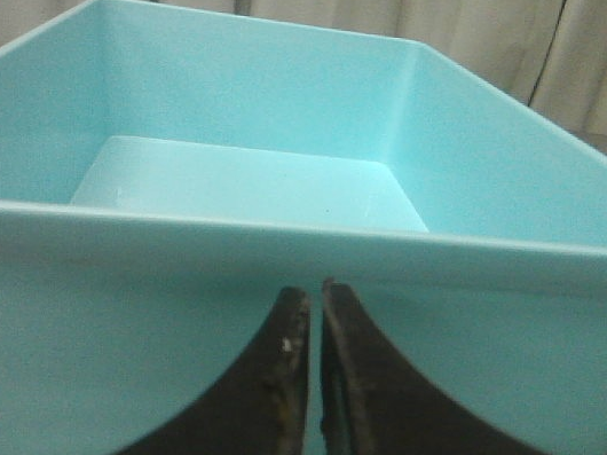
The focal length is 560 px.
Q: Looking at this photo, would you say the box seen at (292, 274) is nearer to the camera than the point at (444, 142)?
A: Yes
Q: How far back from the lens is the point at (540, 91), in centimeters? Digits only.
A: 63.7
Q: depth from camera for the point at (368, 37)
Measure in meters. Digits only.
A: 0.398
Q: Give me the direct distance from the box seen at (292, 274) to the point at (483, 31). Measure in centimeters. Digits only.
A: 53.8
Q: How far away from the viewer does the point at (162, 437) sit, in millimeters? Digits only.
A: 62
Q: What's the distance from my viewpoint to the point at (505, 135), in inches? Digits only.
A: 11.1
